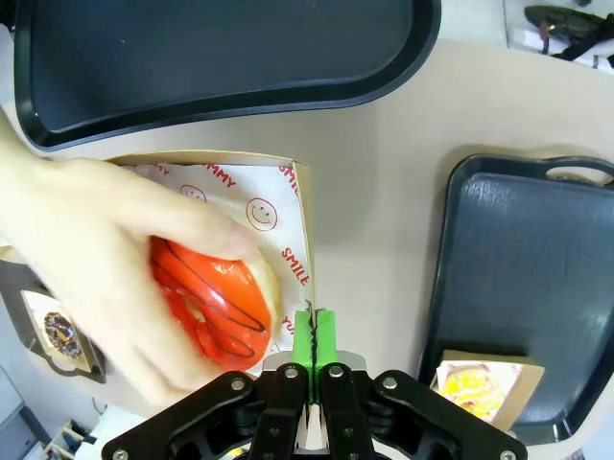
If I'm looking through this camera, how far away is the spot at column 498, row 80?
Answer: Its depth is about 25.7 centimeters.
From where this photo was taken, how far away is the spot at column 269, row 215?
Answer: Its depth is about 15.5 centimeters.
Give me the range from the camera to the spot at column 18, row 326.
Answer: 54.1 centimeters, roughly.
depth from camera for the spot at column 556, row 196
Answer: It's 27.9 centimeters away.
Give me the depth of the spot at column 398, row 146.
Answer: The spot at column 398, row 146 sits about 29.7 centimeters away.
